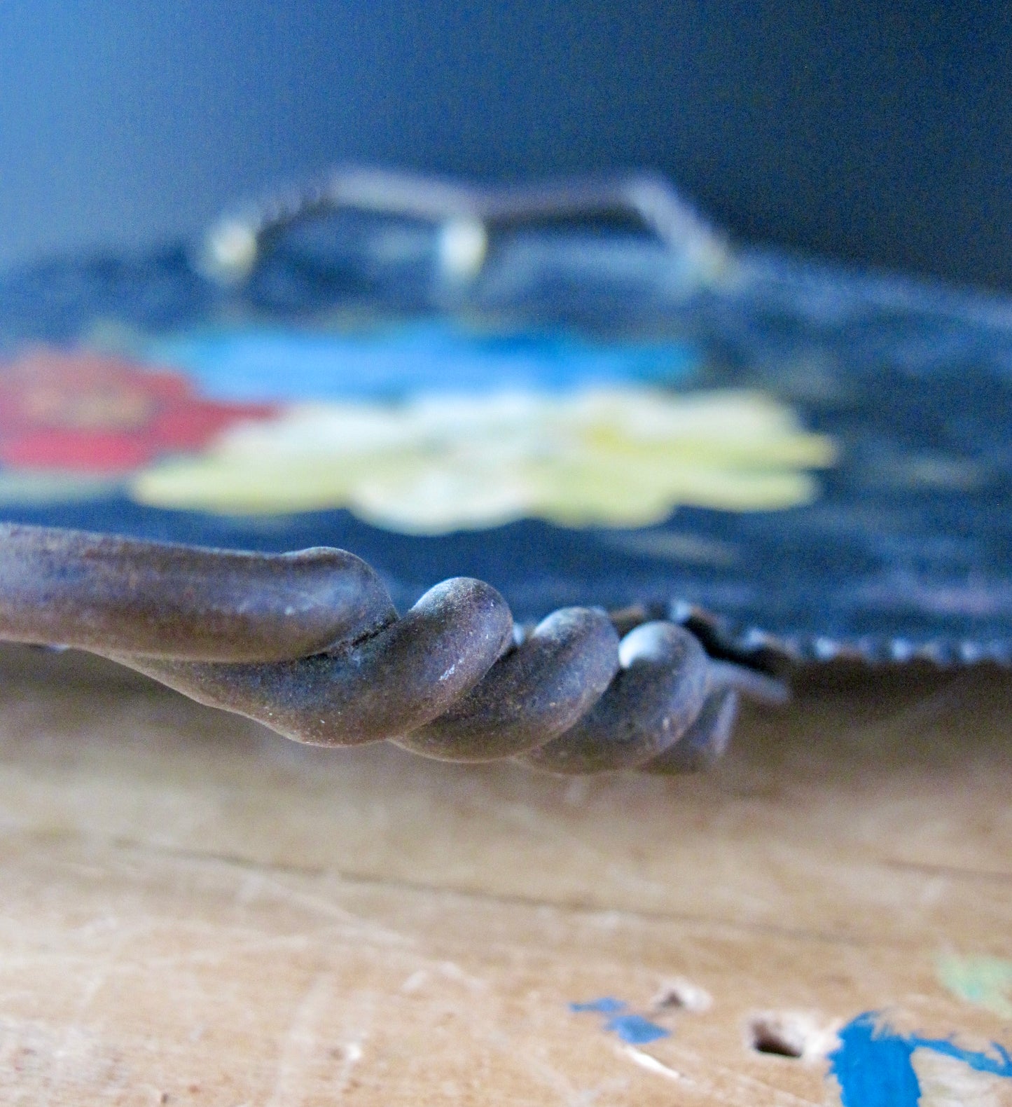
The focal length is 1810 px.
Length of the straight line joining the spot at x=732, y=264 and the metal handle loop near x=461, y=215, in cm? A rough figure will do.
7 cm.
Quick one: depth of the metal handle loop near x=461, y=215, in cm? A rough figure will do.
43 cm.
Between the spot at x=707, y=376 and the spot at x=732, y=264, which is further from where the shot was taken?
The spot at x=732, y=264.
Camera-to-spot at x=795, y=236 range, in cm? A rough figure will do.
45 cm.
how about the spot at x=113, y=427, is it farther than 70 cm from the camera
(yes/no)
No.
